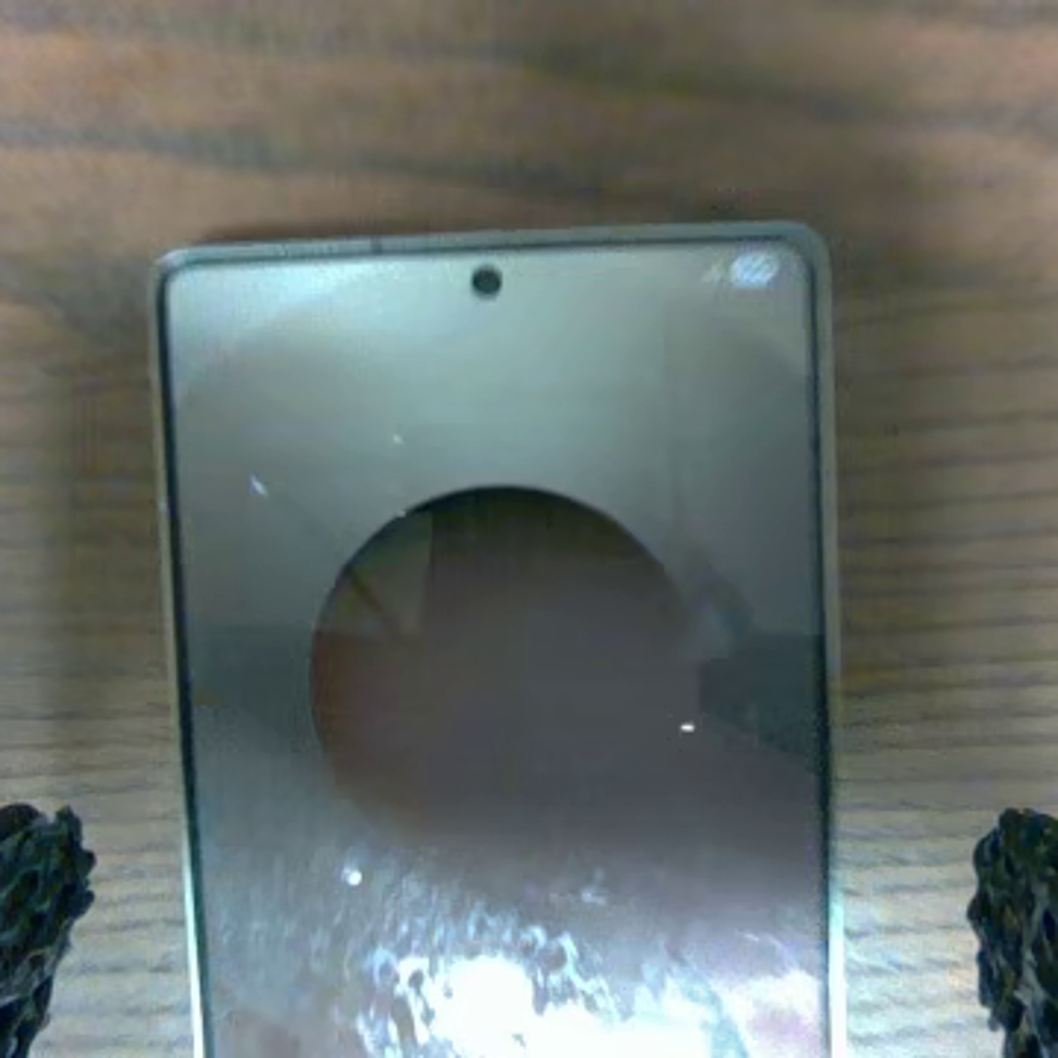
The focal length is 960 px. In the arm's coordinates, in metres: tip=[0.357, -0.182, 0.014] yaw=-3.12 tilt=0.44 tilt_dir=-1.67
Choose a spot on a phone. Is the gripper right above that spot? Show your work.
Phone: at (501, 445)
Spot straight below the gripper: (515, 816)
Gap right in the image ≈ -0.003 m
Gap up in the image ≈ 0.043 m
Image right, in the arm's axes = (cos(yaw), sin(yaw)) = (cos(-3.12), sin(-3.12)) = (-1.000, -0.022)
Image up, in the arm's axes = (-sin(yaw), cos(yaw)) = (0.022, -1.000)
Move = gap right * image right + gap up * image up = -0.003 * (-1.000, -0.022) + 0.043 * (0.022, -1.000) = (0.004, -0.043) m
Goal = tip + move = (0.357, -0.182) + (0.004, -0.043) = (0.361, -0.225) m
Distance to move = sqrt(0.004^2 + (-0.043)^2) = 0.043 m
Lined up (within 0.02 m)? 0.043 >= 0.02, so no
